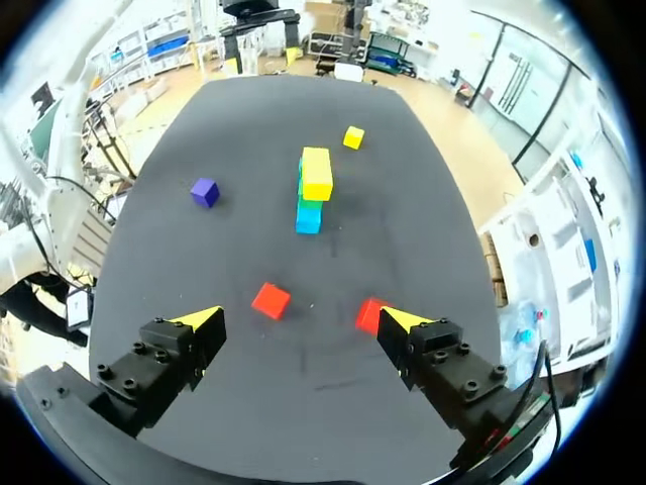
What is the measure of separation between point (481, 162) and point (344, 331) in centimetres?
281.1

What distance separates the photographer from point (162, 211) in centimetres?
28.8

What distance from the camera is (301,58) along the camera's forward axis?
111.75 inches

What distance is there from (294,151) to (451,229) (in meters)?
0.32

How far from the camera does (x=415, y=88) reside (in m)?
2.70

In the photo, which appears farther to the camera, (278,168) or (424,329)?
(278,168)

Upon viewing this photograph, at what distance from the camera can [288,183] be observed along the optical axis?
0.33 meters

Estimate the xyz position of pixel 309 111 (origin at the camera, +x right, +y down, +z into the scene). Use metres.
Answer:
(0.000, -0.295, 0.448)

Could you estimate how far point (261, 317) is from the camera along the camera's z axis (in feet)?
0.76

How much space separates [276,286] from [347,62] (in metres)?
2.77

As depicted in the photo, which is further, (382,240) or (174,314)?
(382,240)

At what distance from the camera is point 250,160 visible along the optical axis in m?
0.35

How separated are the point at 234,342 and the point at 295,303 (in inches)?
3.43

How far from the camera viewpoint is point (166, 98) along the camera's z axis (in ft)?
6.54

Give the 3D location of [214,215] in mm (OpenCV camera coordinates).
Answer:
(-140, -29, 292)

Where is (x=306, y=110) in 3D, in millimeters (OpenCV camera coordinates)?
(-7, -299, 450)

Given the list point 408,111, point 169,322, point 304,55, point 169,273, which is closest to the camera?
point 169,322

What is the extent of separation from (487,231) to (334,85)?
1563mm

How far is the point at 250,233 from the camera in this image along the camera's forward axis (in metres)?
0.28

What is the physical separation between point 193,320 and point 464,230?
16.62 inches

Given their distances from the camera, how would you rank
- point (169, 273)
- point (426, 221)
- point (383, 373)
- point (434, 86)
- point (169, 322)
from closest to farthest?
point (169, 322), point (383, 373), point (169, 273), point (426, 221), point (434, 86)

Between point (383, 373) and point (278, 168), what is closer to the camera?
point (383, 373)

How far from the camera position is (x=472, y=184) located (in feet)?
5.26
